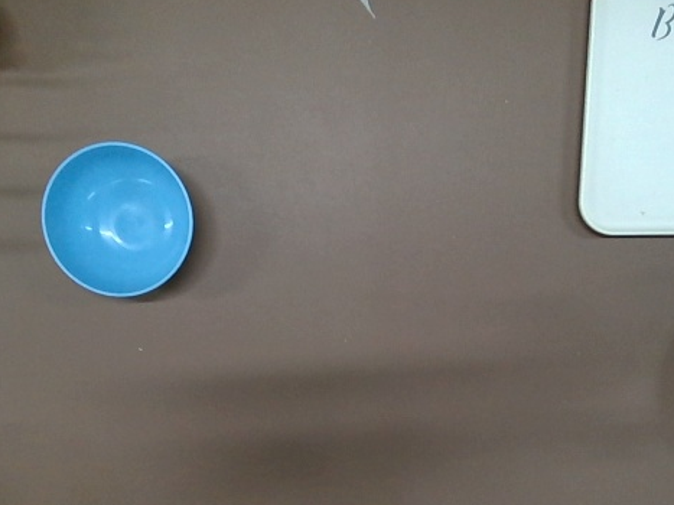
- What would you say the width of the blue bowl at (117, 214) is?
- 13.1 centimetres
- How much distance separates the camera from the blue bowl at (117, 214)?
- 52.5 centimetres
